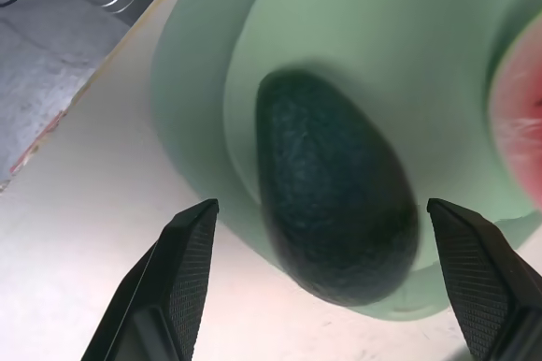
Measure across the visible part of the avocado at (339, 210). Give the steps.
Physical size ≈ 10.1 cm
Opposite edges: (305, 70), (363, 304)
Size in pixels = √((363 − 305)² + (304 − 70)²) = 241 px
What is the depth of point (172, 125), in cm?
15.6
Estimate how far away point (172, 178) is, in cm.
16.2
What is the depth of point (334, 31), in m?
0.157
